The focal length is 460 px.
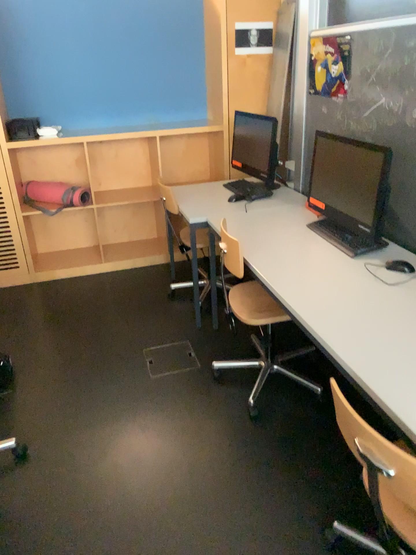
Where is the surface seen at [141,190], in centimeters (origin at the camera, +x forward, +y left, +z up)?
(383, 55, 67)

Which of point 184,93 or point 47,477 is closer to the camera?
point 47,477

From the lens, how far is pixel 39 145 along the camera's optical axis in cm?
332

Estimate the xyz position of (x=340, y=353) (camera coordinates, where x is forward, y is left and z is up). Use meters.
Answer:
(1.37, -0.40, -0.24)

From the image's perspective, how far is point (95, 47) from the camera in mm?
3533

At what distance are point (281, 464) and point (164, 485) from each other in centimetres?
49

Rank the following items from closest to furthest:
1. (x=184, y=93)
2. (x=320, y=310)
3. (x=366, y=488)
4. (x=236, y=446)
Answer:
(x=366, y=488) → (x=320, y=310) → (x=236, y=446) → (x=184, y=93)

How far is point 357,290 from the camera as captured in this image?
5.69 feet

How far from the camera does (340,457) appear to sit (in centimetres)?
192

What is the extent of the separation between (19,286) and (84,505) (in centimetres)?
222

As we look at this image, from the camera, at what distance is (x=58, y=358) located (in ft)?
8.82

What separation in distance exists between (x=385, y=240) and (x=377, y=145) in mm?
442

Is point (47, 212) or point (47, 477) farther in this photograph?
point (47, 212)

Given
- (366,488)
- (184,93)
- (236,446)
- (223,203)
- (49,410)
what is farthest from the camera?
(184,93)

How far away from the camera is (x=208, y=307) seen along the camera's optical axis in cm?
285

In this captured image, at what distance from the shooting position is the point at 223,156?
3.81m

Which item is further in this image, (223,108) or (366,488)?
(223,108)

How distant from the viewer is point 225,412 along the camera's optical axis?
2.21 meters

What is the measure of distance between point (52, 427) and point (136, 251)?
2069mm

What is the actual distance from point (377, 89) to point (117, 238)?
8.57ft

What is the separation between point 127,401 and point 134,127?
239cm

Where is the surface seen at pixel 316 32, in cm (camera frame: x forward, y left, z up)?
(250, -59, 129)

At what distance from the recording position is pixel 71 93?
3.61 metres
